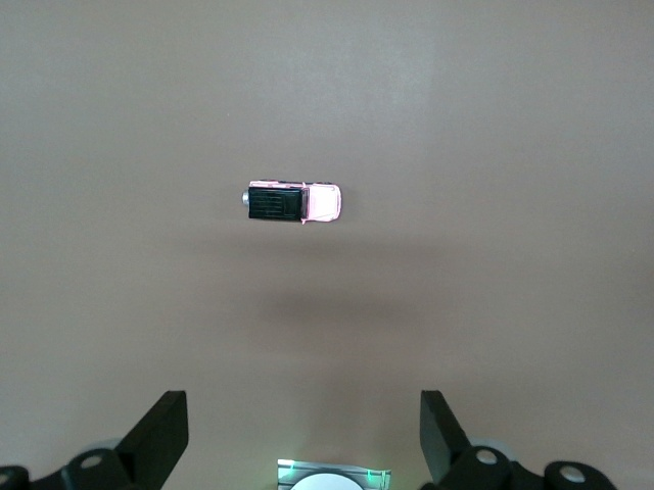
[request] Across, is the black roof bigger than 0.64in? True or false?
[reply] true
[request] How long is the black roof in actual size?
[reply] 2.9in
[request] How far away does the black roof sit from the point where this was shot?
[reply] 20.5in
